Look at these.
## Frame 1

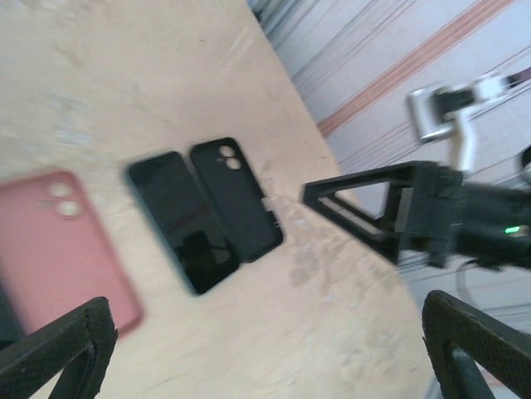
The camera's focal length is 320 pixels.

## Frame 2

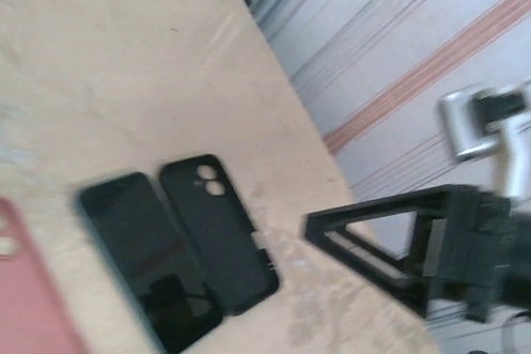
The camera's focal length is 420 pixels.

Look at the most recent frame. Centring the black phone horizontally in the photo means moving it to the right.
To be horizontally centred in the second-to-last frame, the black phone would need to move right.
